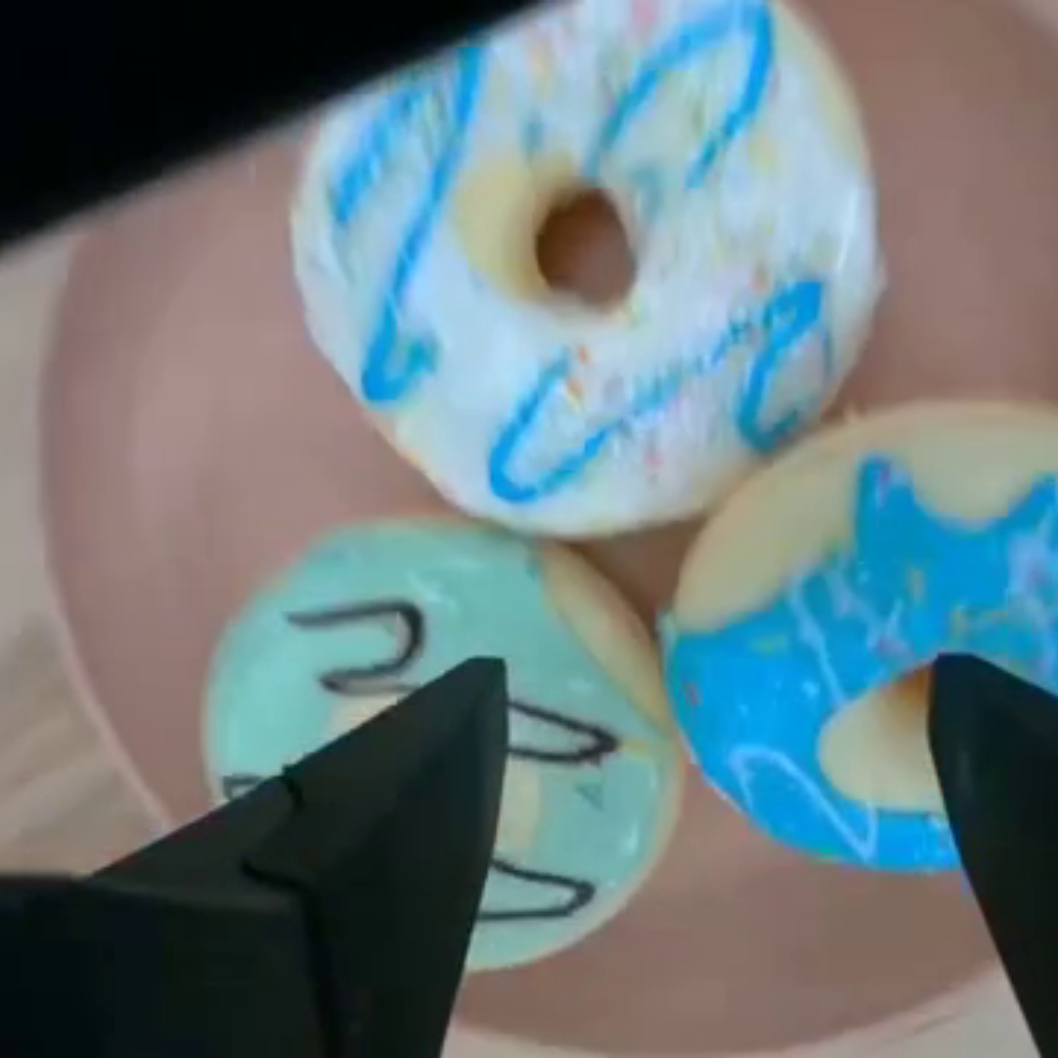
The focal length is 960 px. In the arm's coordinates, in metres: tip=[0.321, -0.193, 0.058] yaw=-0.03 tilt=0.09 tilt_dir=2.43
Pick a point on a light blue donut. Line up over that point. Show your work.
Light blue donut: at (1038, 592)
Spot straight below the gripper: (725, 649)
Error right in the image ≈ 0.039 m
Error up in the image ≈ 0.010 m
Image right, in the arm's axes = (cos(yaw), sin(yaw)) = (cos(-0.03), sin(-0.03)) = (1.000, -0.030)
Image up, in the arm's axes = (-sin(yaw), cos(yaw)) = (0.030, 1.000)
Move = error right × image right + error up × image up = 0.039 × (1.000, -0.030) + 0.010 × (0.030, 1.000) = (0.039, 0.009) m
Goal = tip + move = (0.321, -0.193) + (0.039, 0.009) = (0.360, -0.184) m
Length of the move = √(0.039² + 0.009²) = 0.040 m
Already lined up (within 0.02 m)? 0.040 ≥ 0.02, so no
